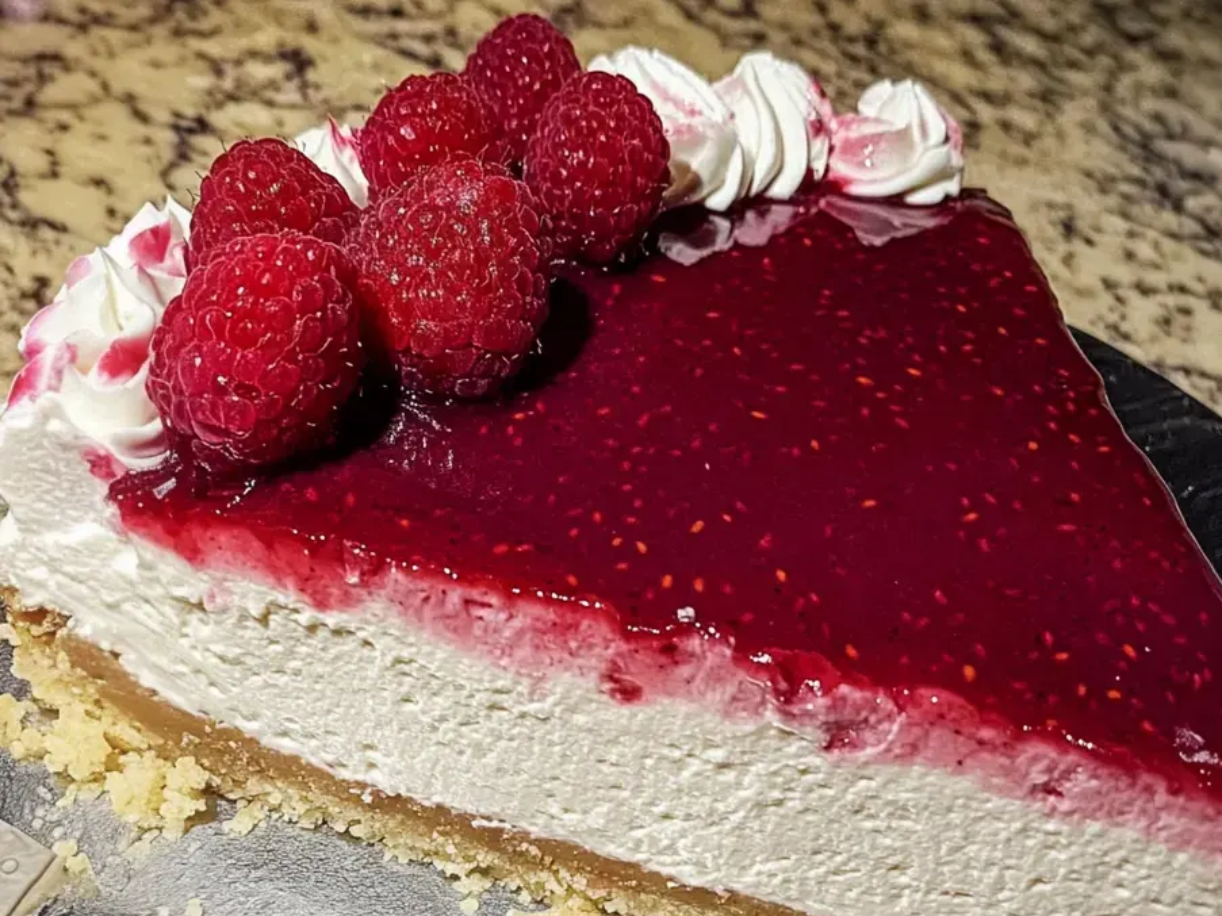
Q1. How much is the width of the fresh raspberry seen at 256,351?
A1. About 1.8 cm

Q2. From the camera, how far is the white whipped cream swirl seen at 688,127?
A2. About 23.4 cm

